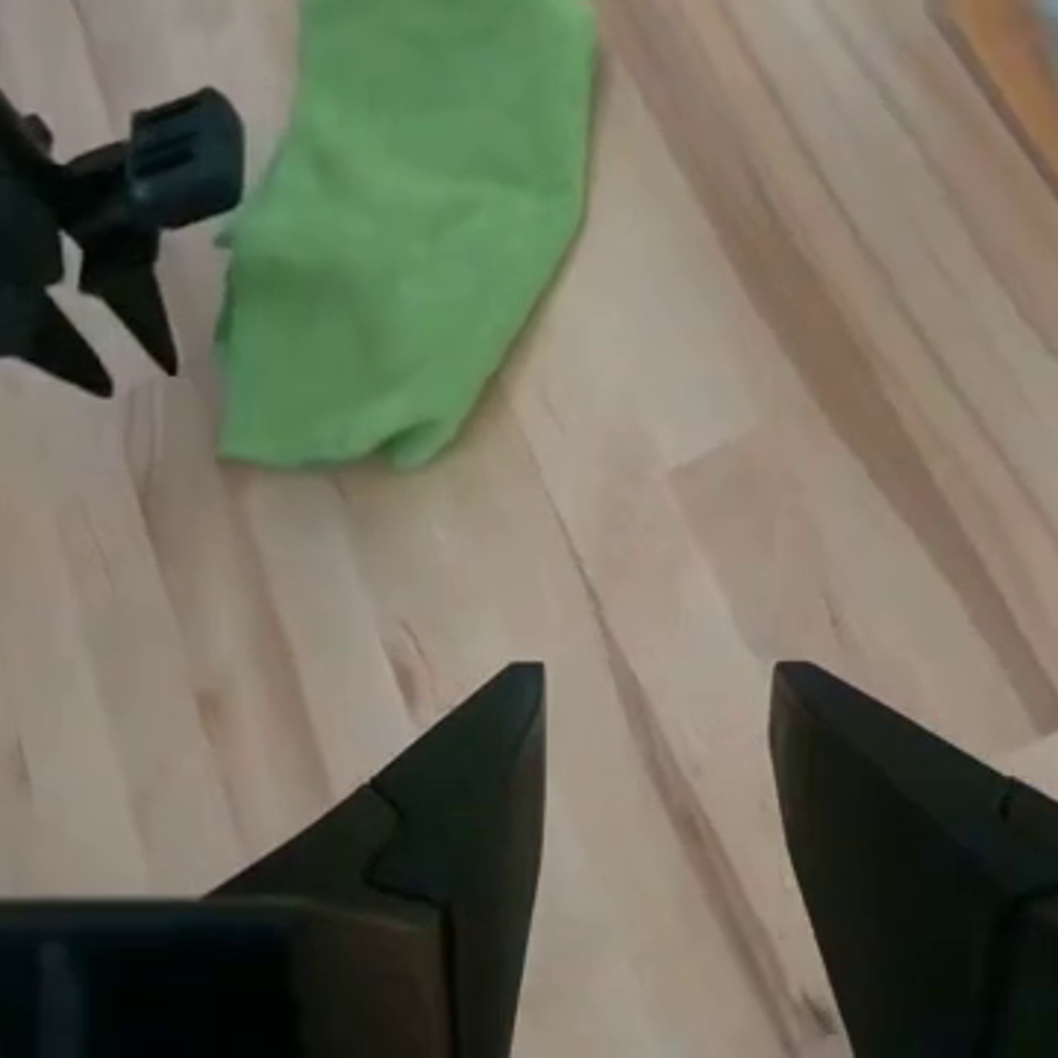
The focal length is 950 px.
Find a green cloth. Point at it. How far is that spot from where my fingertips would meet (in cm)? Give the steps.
Where the fingertips would meet: at (675, 697), depth ≈ 10.9 cm
Green cloth: at (398, 236), depth ≈ 45.1 cm
Forward = object depth - fingertip depth = 45.1 - 10.9 = 34.2 cm
Right of the fingertips ≈ -9.8 cm
Down from the fingertips ≈ -16.1 cm
Straight-line distance = √(forward² + right² + down²) = √(34.2² + (-9.8)² + (-16.1)²) = 39.0 cm
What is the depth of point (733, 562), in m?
0.378
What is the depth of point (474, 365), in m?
0.425
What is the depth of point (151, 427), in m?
0.463
